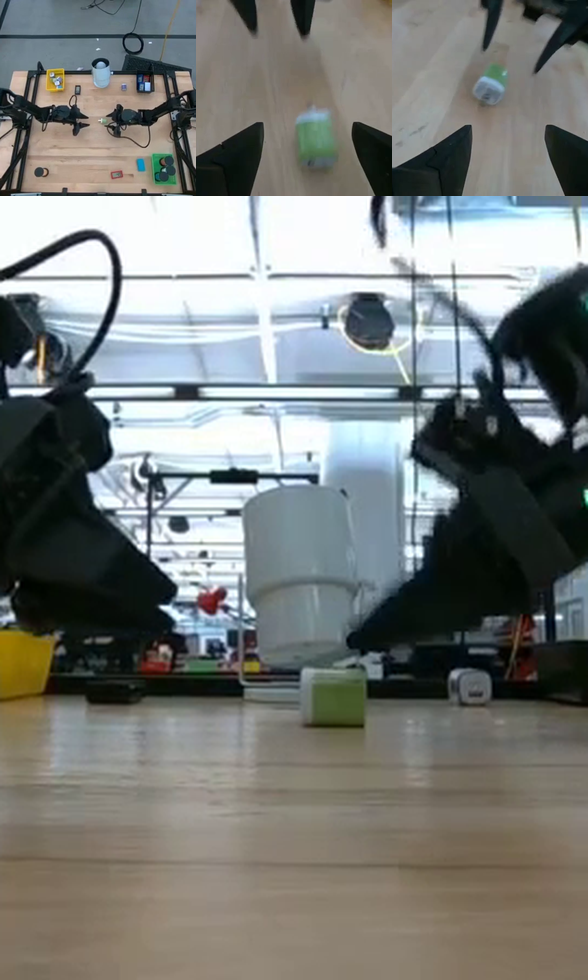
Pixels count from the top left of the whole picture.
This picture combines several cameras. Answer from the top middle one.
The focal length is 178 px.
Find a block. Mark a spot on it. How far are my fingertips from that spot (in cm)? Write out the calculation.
Where the fingertips would meet: pixel (307, 129), depth: about 10.9 cm
Block: pixel (316, 141), depth: about 13.0 cm
Forward = object depth - fingertip depth = 13.0 - 10.9 = 2.1 cm
Right of the fingertips: about 0.9 cm
Down from the fingertips: about 1.2 cm
Total distance = sqrt(forward^2 + right^2 + down^2) = sqrt(2.1^2 + 0.9^2 + 1.2^2) = 2.6 cm
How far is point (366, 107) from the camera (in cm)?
18.4
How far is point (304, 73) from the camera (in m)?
0.219
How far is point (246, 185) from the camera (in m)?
0.079
